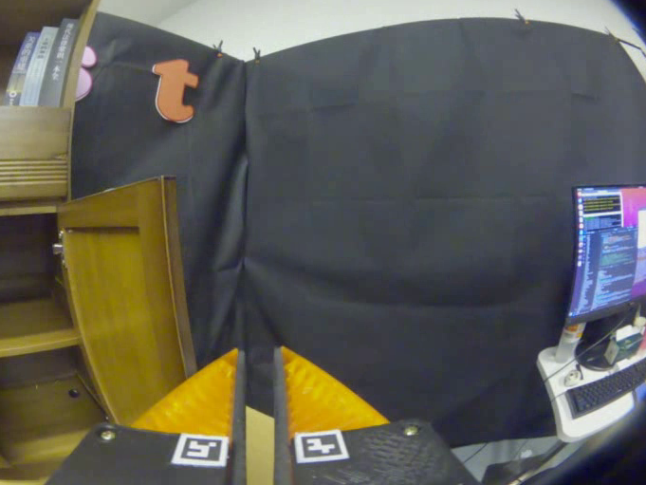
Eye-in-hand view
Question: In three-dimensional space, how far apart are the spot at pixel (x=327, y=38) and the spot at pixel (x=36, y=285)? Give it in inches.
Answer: 51.1 in.

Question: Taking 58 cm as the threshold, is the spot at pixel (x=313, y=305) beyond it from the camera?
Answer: Yes.

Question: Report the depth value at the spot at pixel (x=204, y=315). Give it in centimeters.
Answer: 94.4 cm.

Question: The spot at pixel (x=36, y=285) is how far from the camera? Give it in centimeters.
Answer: 43.5 cm.

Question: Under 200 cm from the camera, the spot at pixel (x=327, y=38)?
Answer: Yes.

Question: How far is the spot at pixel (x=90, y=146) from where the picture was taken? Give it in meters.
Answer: 0.595 m.

